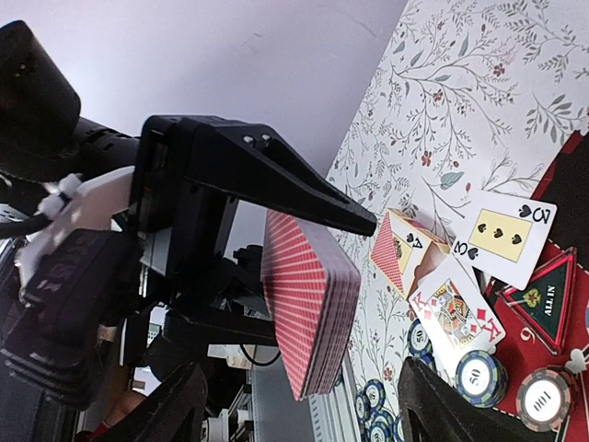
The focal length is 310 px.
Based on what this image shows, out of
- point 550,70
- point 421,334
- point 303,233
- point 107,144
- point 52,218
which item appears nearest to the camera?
point 52,218

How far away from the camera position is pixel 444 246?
259mm

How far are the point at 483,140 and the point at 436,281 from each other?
0.438 feet

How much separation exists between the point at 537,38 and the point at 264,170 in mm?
265

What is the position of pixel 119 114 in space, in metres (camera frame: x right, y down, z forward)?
(-0.347, -0.205, 0.526)

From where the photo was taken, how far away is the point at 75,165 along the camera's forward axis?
0.448 feet

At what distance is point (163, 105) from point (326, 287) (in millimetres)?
567

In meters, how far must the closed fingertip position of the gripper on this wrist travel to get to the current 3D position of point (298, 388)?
0.019

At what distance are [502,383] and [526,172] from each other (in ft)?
0.509

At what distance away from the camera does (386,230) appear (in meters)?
0.331

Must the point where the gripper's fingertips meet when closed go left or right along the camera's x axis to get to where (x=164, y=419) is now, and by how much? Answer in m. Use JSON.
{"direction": "left", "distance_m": 0.035}

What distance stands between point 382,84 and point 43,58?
447 millimetres

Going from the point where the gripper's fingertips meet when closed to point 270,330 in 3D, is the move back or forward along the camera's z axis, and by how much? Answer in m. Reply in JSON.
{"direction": "forward", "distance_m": 0.054}

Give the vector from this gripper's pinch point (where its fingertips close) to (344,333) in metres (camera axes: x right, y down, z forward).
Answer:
(0.015, -0.015, 0.005)

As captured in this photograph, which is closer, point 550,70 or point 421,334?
point 550,70

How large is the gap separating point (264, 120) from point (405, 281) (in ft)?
1.391

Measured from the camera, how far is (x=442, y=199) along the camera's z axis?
0.286m

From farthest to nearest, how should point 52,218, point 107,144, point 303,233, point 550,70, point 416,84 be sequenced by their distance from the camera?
point 416,84, point 550,70, point 107,144, point 303,233, point 52,218

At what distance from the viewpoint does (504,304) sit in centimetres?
18.9

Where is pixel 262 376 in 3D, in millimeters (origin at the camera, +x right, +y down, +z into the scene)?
(-84, 396, 723)

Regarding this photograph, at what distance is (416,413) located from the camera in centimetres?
7.8

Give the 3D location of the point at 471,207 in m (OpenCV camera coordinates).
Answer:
(0.152, -0.010, 0.243)

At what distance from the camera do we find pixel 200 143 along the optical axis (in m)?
0.107

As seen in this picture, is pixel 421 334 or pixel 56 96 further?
pixel 421 334

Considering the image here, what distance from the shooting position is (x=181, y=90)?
52.1 cm

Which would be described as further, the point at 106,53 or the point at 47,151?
the point at 106,53

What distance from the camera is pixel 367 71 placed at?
21.12 inches
